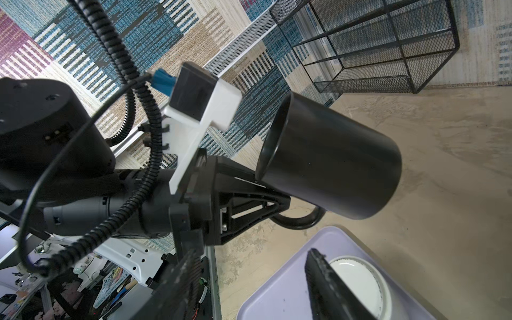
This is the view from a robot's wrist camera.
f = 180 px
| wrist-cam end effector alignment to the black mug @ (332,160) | Right 6.0 cm; up 2.6 cm |
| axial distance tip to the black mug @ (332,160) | 5.5 cm |
